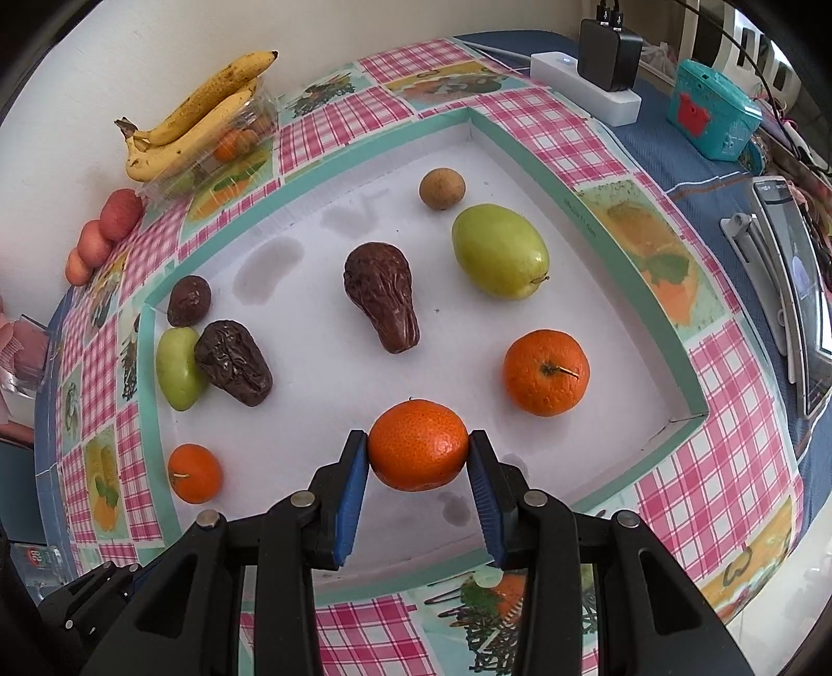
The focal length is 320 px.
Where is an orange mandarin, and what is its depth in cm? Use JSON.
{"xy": [418, 451], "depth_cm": 10.3}
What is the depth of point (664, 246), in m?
0.14
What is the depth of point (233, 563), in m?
0.06
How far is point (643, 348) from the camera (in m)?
0.13
